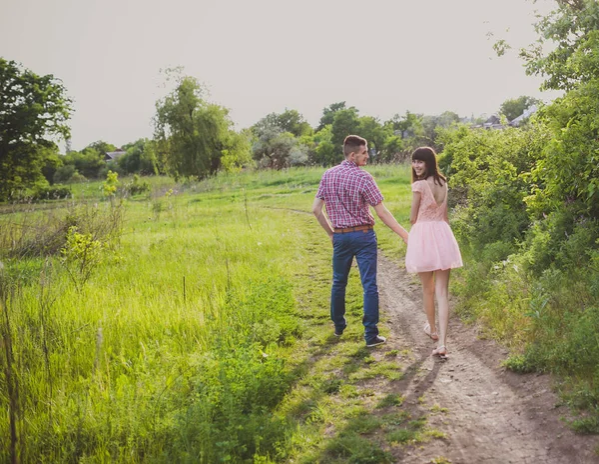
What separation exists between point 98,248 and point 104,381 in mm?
5038

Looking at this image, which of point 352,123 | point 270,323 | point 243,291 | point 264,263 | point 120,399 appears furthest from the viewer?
point 352,123

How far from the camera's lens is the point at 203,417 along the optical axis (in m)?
3.91

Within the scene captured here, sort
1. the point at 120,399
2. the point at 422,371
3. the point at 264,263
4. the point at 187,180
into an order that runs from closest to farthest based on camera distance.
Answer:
the point at 120,399
the point at 422,371
the point at 264,263
the point at 187,180

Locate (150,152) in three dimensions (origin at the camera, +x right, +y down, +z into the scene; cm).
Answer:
(-1487, -791, 4875)

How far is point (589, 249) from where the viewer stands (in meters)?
6.02

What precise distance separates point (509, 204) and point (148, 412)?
7.88m

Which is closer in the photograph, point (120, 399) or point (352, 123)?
point (120, 399)

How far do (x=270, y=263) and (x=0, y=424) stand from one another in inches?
242

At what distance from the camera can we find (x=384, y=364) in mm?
5262

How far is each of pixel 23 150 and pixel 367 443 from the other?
41.2m

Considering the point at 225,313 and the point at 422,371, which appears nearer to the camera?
the point at 422,371

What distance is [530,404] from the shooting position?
4070 mm

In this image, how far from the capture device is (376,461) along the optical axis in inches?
137

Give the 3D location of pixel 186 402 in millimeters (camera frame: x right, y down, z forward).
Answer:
(-996, 1496, 4301)

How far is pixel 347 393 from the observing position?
4648mm

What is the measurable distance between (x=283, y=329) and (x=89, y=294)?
10.1 feet

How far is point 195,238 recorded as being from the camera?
13.2 meters

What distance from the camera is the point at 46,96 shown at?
126 feet

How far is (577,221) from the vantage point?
22.3ft

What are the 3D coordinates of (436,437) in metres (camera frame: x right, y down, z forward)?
(1.04, 1.56, 3.71)

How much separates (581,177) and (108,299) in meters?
6.51

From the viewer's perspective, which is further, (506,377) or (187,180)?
(187,180)
